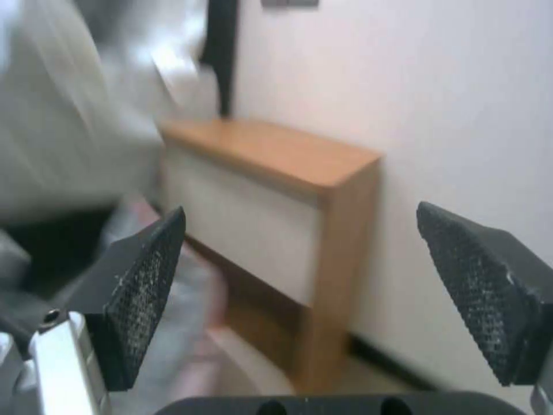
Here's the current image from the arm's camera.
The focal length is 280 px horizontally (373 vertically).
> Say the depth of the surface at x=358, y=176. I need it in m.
0.53 m
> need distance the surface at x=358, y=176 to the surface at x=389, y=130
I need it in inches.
8 in
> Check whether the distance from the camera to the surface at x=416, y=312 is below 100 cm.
Yes
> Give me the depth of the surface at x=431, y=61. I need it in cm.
59 cm
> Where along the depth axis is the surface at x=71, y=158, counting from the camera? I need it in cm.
39 cm
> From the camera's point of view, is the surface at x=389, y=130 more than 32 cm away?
Yes
